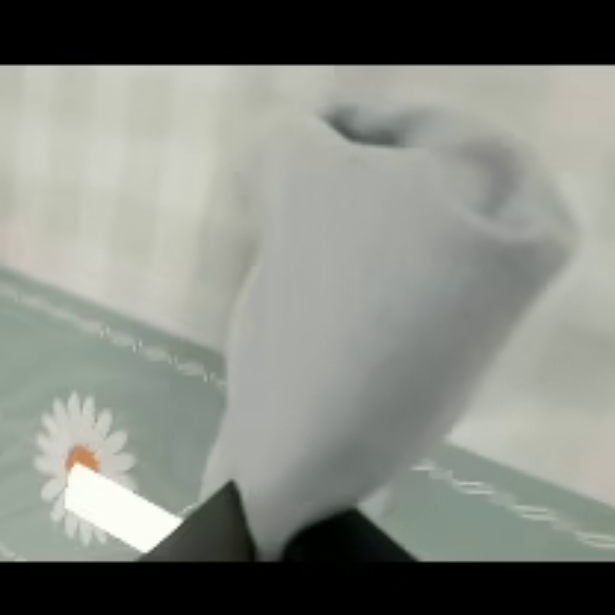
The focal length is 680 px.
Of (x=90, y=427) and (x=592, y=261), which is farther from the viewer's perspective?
(x=90, y=427)

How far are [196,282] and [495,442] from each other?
22.0cm

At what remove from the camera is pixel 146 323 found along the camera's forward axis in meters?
0.491

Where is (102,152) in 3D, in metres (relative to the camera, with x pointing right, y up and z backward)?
(-0.151, 0.114, -0.498)

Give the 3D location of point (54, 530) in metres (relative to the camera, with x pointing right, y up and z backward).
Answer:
(-0.220, -0.194, -0.568)

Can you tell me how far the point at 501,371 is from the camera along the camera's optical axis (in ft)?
1.199

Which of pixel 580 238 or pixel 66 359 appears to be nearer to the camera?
pixel 580 238

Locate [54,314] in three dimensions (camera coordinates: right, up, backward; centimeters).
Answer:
(-20.8, -0.6, -54.7)

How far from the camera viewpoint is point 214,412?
0.464 m

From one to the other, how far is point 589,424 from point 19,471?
478 millimetres

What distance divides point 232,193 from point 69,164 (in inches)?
6.27

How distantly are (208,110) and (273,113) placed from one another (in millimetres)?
50

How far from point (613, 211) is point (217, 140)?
238 millimetres

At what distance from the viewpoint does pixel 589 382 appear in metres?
0.344

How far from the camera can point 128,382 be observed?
506 millimetres

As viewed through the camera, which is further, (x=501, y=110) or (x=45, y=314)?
(x=45, y=314)

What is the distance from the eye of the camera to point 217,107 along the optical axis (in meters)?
0.438

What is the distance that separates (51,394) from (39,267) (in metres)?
0.107

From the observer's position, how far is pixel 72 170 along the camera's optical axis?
51.7 cm

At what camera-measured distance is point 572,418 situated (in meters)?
0.351

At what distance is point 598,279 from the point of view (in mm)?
334
